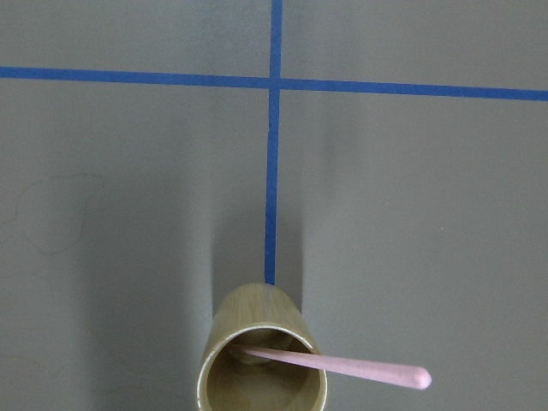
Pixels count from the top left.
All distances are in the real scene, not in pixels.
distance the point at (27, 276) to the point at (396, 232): 34.1 centimetres.
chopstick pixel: (342, 368)
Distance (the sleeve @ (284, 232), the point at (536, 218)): Not in the image.
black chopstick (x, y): Can't see any black chopstick.
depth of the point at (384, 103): 37.6 centimetres.
